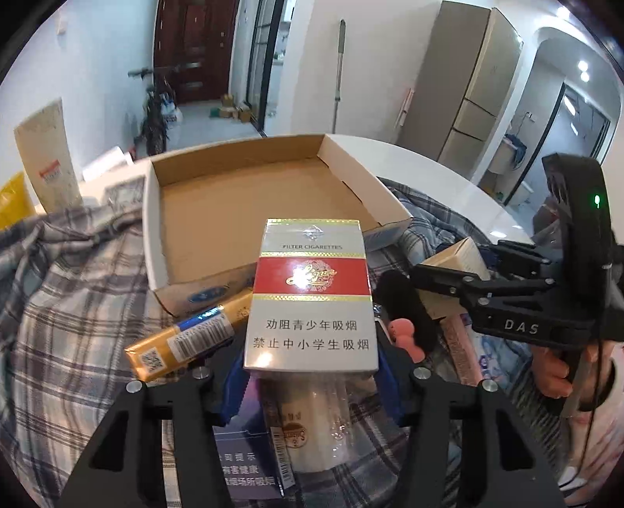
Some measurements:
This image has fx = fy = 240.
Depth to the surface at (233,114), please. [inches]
Approximately 97.5 inches.
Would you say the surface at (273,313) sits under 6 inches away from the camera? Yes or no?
yes
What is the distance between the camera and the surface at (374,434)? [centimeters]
I'd say 12.6 centimeters.
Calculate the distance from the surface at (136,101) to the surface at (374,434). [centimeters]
It comes to 303.9 centimeters.
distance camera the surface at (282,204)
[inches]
The camera is 10.2 inches from the surface at (282,204).
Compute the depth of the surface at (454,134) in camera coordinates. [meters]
I'd estimate 1.280 meters.
